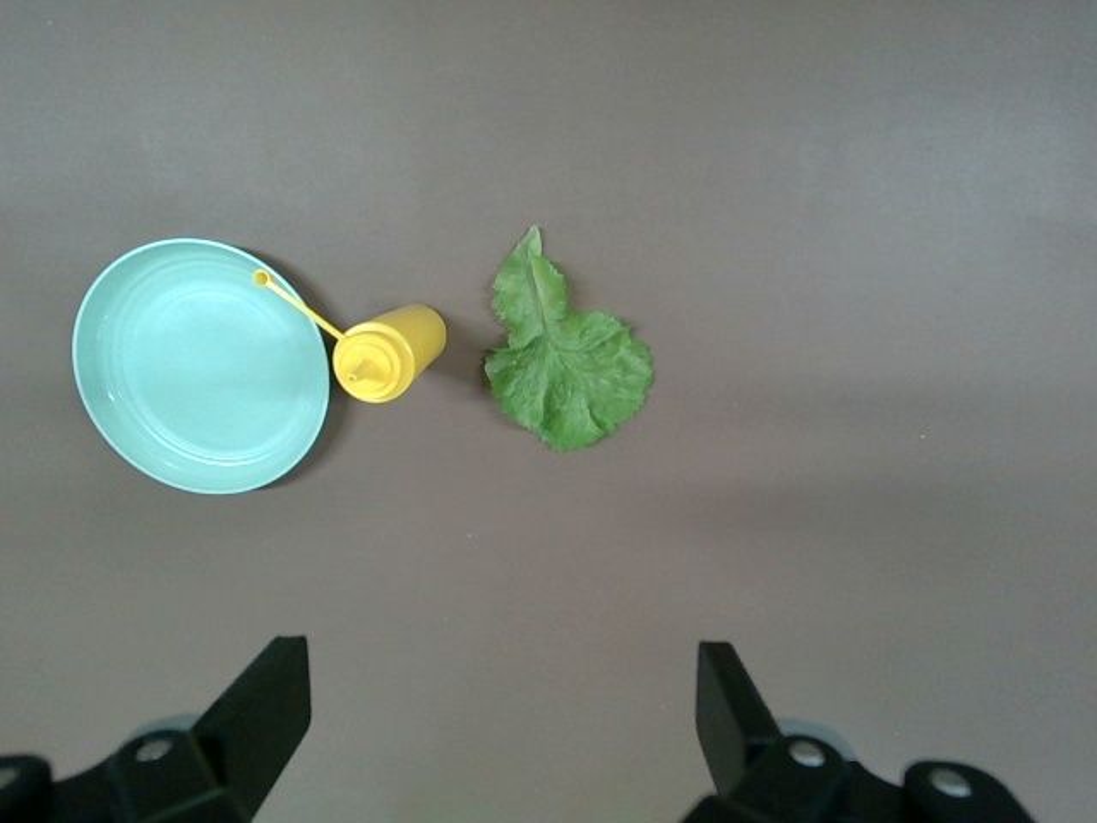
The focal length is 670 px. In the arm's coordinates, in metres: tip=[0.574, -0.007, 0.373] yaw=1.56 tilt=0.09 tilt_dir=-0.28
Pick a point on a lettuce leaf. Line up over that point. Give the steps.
Lettuce leaf: pixel (569, 376)
Where the gripper would land: (545, 396)
Offset right in the picture ~ 0.019 m
Offset up in the picture ~ 0.016 m
Picture right, in the arm's axes = (cos(yaw), sin(yaw)) = (cos(1.56), sin(1.56)) = (0.011, 1.000)
Picture up, in the arm's axes = (-sin(yaw), cos(yaw)) = (-1.000, 0.011)
Move = offset right * picture right + offset up * picture up = 0.019 * (0.011, 1.000) + 0.016 * (-1.000, 0.011) = (-0.016, 0.019) m
New position = tip + move = (0.574, -0.007) + (-0.016, 0.019) = (0.558, 0.012) m
Length of the move = sqrt((-0.016)**2 + 0.019**2) = 0.025 m
Lined up before the move (within 0.02 m)? 0.025 >= 0.02, so no
